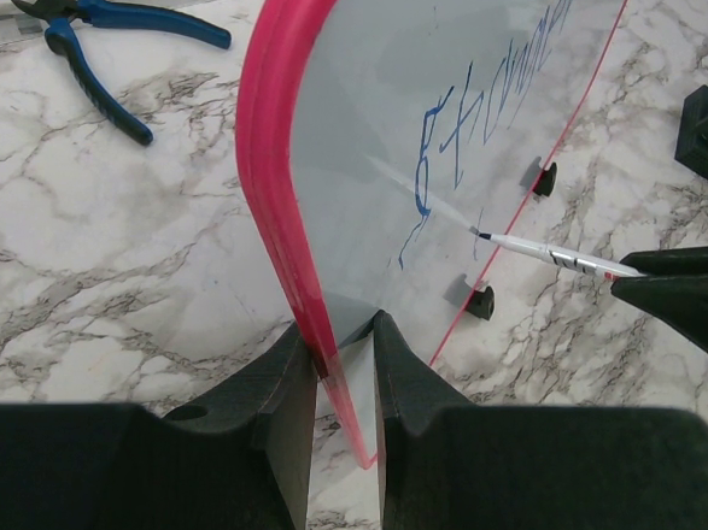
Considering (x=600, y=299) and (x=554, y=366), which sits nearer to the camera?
(x=554, y=366)

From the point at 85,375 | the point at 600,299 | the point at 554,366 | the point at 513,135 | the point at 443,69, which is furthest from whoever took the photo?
the point at 600,299

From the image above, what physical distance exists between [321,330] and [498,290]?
305 mm

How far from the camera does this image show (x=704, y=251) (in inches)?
8.68

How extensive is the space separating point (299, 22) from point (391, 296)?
4.19 inches

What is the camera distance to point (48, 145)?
33.2cm

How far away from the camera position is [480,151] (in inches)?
6.65

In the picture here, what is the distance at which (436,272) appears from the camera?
0.199 m

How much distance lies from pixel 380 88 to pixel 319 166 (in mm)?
19

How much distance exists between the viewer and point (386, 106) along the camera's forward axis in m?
0.087

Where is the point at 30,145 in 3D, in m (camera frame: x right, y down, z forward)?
(-0.223, -0.083, 0.329)

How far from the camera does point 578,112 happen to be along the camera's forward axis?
1.577ft

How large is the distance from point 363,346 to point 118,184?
0.864 ft

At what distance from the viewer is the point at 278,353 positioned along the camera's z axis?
0.353 ft

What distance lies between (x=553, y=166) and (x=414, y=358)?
1.181ft

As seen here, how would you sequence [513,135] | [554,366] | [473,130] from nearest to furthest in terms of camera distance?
[473,130]
[513,135]
[554,366]

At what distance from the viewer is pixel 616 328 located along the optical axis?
406 mm

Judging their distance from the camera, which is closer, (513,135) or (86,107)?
(513,135)

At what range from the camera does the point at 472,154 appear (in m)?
0.160

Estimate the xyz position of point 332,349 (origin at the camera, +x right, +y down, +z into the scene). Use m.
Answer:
(-0.006, 0.022, 0.123)

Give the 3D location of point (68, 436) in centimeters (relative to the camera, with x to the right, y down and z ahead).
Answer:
(-2.0, 1.2, 3.3)

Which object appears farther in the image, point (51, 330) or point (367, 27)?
point (51, 330)

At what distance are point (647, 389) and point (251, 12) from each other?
1.559ft
